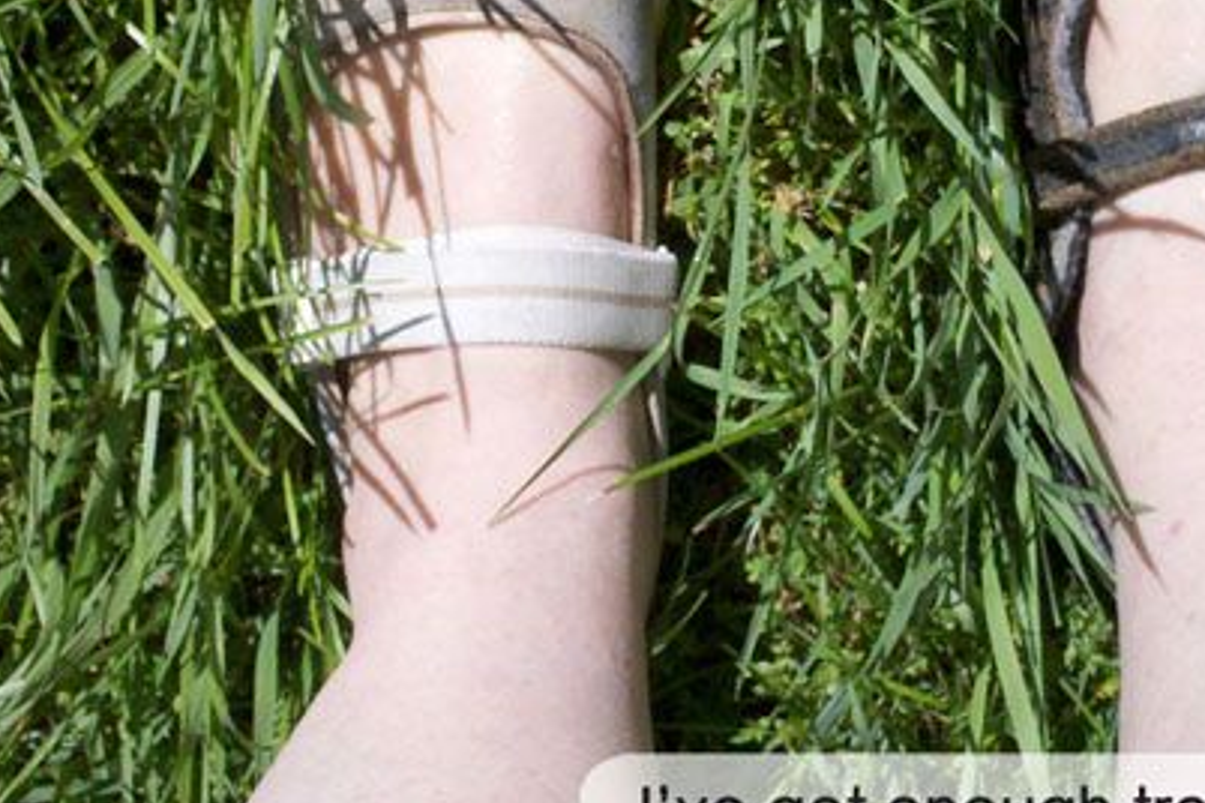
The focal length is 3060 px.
1. Now find how far the white ankle strap at pixel x=484, y=295 is from pixel x=40, y=708.
1: 0.14 meters
2: 0.26 meters
3: 0.82 meters
4: 0.46 meters
1
2. So how far away from us is the white ankle strap at pixel x=484, y=295 in this picture?
1: 1.66 meters
2: 0.45 meters
3: 1.08 meters
4: 0.70 meters
4
3. Where along the depth axis is pixel x=415, y=4, counting from the camera?
1: 0.72 meters
2: 0.47 meters
1
